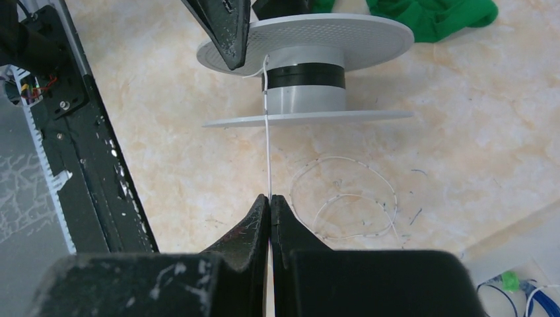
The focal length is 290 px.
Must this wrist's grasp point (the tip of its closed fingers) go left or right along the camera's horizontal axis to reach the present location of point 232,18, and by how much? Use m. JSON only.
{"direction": "left", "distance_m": 0.027}

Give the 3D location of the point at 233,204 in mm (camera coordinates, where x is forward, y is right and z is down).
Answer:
(391, -64, 60)

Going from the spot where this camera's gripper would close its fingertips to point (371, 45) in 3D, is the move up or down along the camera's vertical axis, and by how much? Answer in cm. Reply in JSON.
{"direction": "up", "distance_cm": 10.9}

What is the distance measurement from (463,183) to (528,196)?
70 mm

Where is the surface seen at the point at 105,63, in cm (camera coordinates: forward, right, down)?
(46.0, -28.3, -15.7)

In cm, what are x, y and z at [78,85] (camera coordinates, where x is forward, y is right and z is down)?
(45.2, -32.3, -12.0)

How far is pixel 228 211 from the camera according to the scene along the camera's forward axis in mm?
392

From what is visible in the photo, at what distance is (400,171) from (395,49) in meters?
0.17

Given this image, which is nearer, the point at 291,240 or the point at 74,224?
the point at 291,240

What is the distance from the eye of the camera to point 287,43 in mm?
211

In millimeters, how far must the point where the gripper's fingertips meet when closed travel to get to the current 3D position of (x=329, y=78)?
114

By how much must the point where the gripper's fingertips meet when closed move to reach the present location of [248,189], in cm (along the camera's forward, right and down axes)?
(24.1, -3.9, 1.9)

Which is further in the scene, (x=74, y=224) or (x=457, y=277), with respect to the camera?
(x=74, y=224)

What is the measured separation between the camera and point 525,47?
34.2 centimetres

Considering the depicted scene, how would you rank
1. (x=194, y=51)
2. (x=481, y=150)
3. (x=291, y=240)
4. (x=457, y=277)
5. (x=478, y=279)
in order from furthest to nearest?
(x=194, y=51) > (x=481, y=150) > (x=478, y=279) > (x=291, y=240) > (x=457, y=277)

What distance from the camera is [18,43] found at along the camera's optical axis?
399mm

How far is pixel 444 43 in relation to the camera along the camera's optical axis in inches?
14.21

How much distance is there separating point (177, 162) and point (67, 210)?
0.632 ft

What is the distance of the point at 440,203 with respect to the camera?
341 millimetres

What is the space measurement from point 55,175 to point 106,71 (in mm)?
183

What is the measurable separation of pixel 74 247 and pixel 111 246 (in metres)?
0.06

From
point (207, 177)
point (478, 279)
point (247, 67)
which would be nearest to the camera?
point (247, 67)

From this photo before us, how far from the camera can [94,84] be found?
46.4cm

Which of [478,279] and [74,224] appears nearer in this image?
[478,279]

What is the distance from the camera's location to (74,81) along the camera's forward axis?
45.5 centimetres

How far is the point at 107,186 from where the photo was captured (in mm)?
430

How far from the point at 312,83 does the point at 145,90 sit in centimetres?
32.9
